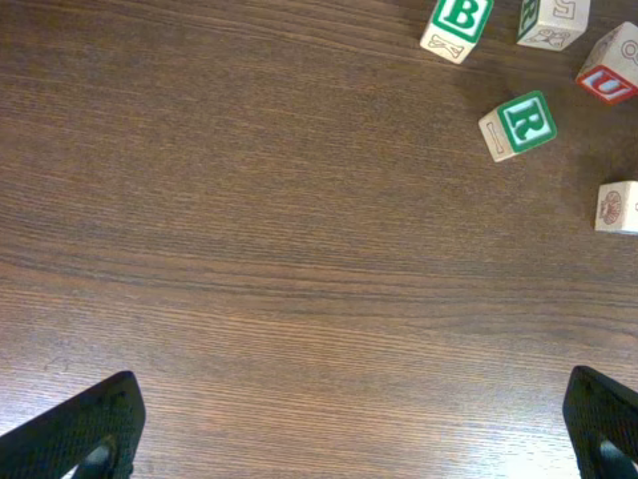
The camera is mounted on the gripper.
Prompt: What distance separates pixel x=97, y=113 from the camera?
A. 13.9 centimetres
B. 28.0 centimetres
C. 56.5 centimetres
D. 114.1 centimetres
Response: B

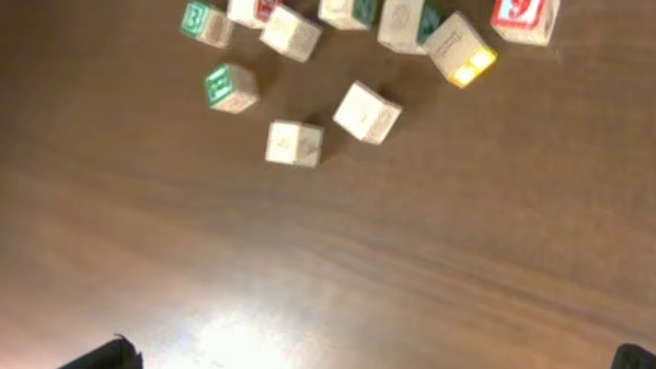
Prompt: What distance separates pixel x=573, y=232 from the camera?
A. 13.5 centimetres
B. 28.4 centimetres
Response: B

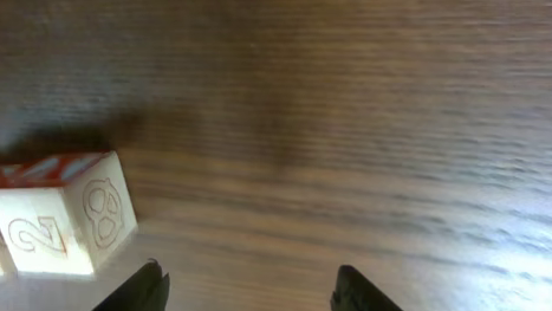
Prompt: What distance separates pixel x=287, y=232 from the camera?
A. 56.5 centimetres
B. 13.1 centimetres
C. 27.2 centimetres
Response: B

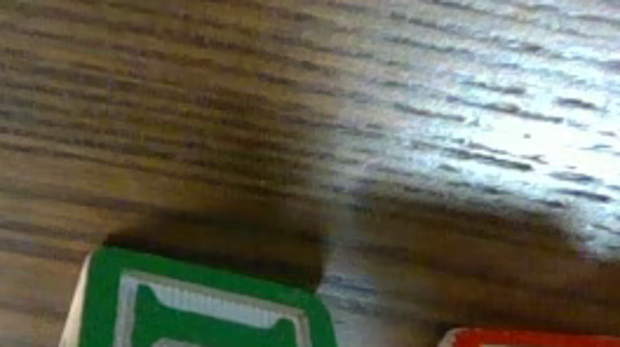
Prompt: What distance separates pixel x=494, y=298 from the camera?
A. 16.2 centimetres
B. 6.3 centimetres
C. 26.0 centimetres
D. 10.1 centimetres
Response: D

